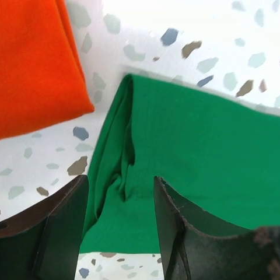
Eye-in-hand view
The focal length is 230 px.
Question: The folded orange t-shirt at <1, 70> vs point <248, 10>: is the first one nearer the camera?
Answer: Yes.

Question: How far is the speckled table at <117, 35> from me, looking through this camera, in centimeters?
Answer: 18.1 cm.

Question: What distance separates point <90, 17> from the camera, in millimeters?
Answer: 171 mm.

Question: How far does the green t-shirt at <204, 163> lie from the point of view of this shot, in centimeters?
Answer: 25.7 cm.

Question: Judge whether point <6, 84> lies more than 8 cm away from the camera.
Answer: Yes.

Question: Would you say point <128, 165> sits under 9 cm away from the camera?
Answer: No.

